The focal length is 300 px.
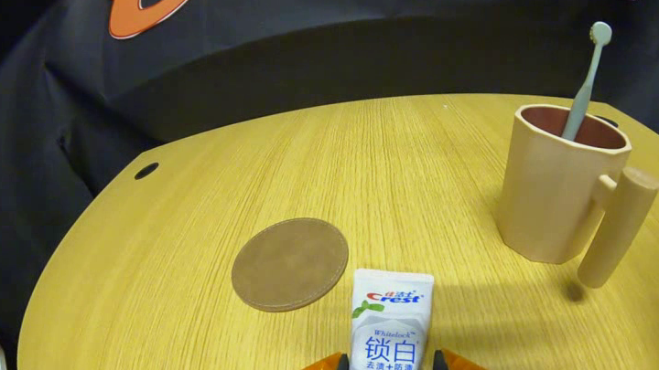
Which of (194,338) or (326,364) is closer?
(326,364)

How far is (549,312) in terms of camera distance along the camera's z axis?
0.134 meters

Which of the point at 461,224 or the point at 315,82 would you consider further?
the point at 315,82

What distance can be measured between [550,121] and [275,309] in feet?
0.826

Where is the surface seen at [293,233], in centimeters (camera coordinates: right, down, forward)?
(-3.3, 4.7, 25.6)

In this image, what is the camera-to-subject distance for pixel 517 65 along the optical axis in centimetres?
43.3

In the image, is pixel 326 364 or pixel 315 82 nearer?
pixel 326 364

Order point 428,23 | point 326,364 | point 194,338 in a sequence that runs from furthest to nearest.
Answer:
point 428,23, point 194,338, point 326,364

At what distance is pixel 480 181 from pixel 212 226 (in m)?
0.284

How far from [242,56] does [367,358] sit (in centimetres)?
55.4

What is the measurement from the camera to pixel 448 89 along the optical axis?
50.1 cm

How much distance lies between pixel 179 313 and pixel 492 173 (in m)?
0.341

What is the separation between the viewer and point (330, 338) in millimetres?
160

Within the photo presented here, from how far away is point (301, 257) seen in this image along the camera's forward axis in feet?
0.750

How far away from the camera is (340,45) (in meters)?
0.472

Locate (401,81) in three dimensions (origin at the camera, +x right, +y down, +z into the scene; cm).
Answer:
(11.8, -22.0, 49.7)

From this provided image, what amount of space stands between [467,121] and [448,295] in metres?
0.331

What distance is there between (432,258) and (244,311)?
14.9cm

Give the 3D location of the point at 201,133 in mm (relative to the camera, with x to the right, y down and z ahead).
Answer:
(-284, -139, 602)

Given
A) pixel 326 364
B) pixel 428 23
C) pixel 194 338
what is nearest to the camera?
pixel 326 364

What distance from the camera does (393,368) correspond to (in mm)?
103

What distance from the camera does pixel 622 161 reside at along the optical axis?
0.338 feet

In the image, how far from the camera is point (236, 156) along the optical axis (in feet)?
1.430
